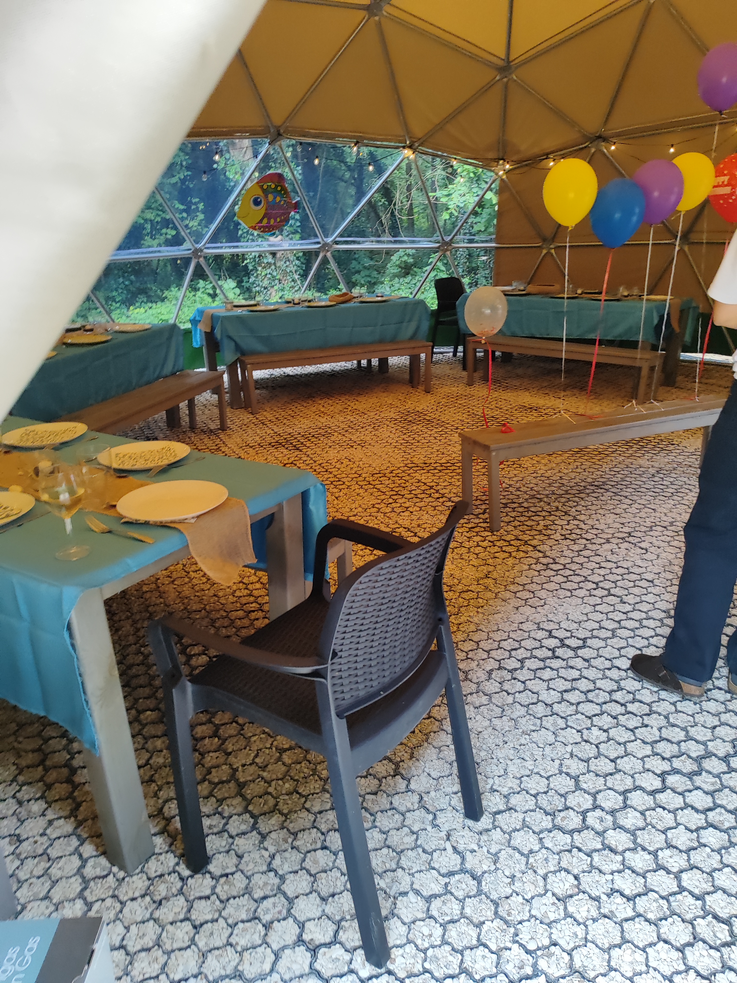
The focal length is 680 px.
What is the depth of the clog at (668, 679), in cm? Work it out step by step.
Opposite edges: (632, 657), (703, 695)
Actual size: about 26.7 cm
Apparent size = sqrt((703 - 632)^2 + (695 - 657)^2) = 81 px
Depth = focal length * actual size / apparent size = 680 * 26.7 / 81 = 224.1 cm
